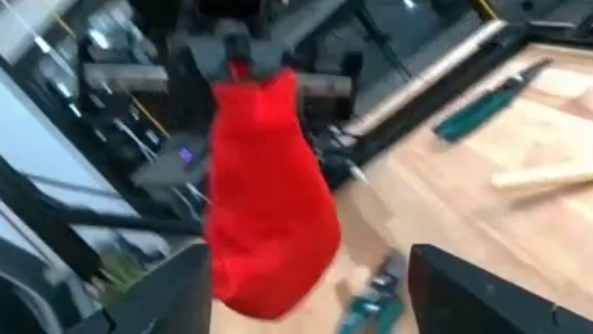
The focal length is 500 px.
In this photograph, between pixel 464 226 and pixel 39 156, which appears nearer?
pixel 464 226

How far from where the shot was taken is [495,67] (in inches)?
29.56

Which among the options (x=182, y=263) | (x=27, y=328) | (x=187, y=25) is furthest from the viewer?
(x=27, y=328)

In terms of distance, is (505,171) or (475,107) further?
(475,107)

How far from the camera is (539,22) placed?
74.0 cm

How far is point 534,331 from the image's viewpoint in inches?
2.68

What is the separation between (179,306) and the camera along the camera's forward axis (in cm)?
7.6

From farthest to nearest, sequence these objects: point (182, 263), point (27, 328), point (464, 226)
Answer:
1. point (27, 328)
2. point (464, 226)
3. point (182, 263)

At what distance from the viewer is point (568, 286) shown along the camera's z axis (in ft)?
1.230

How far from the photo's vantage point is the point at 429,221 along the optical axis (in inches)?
21.70

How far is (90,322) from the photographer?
68 mm

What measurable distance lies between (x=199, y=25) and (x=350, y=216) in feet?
1.319

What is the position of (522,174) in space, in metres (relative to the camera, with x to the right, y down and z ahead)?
(0.214, 0.008, 0.489)

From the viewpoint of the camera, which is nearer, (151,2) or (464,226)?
(151,2)

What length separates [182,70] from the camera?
11.55 inches

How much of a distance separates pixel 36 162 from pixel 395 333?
3.737 meters

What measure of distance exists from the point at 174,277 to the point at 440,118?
2.254 feet

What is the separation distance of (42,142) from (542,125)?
3.758 metres

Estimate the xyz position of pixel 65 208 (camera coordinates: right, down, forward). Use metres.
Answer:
(-0.346, 0.063, 0.739)

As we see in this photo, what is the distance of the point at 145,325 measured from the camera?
0.221 feet

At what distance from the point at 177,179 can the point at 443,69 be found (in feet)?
2.206

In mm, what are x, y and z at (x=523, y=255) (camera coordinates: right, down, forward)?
(189, 74, 426)

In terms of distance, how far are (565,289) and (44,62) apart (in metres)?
4.001
